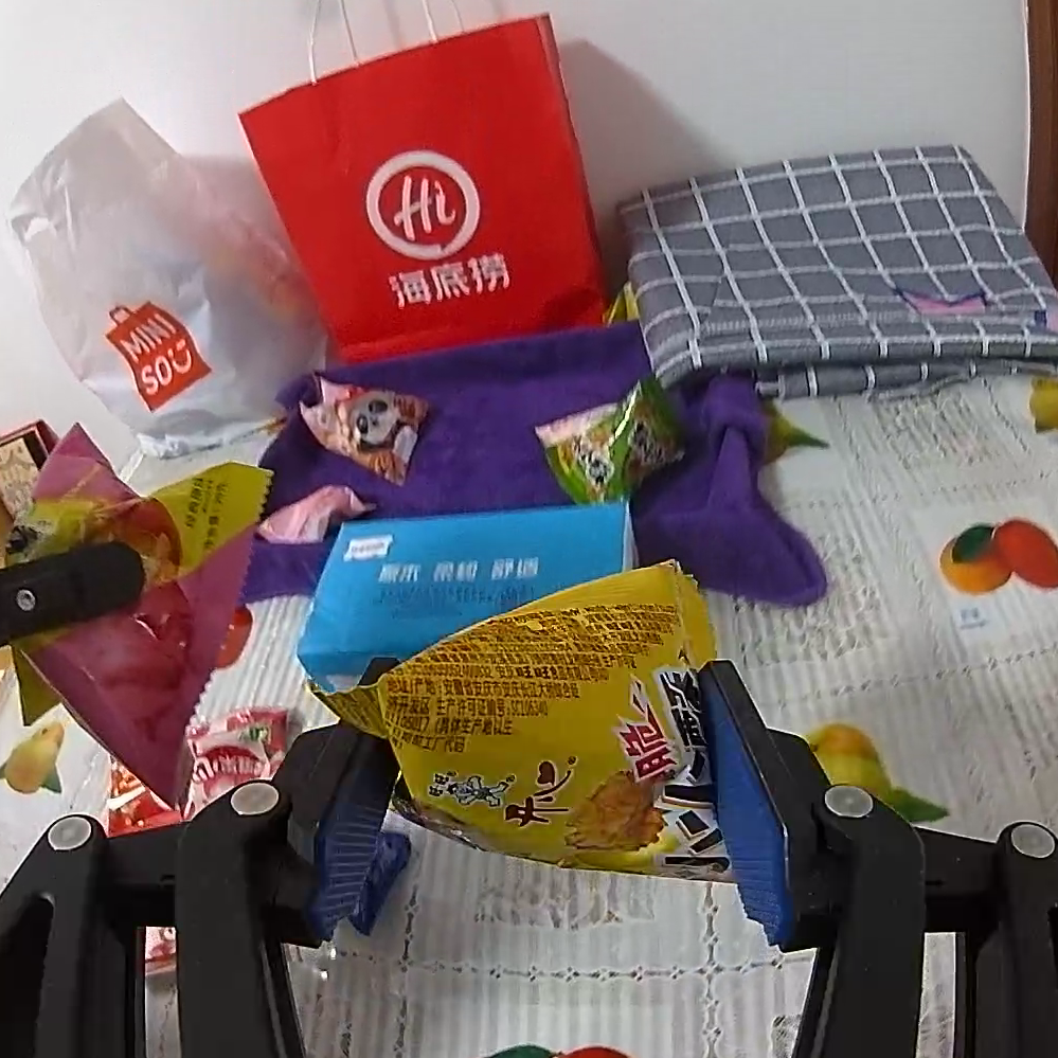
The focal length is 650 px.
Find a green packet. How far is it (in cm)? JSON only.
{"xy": [601, 452], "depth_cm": 36.1}
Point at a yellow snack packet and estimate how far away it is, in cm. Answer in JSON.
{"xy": [548, 735], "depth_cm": 9.4}
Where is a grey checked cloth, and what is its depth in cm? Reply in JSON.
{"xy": [877, 271], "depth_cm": 43.6}
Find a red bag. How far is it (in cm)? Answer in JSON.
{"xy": [424, 175], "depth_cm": 41.2}
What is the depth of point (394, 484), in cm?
44.5
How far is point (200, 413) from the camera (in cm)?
52.5
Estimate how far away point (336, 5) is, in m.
0.40
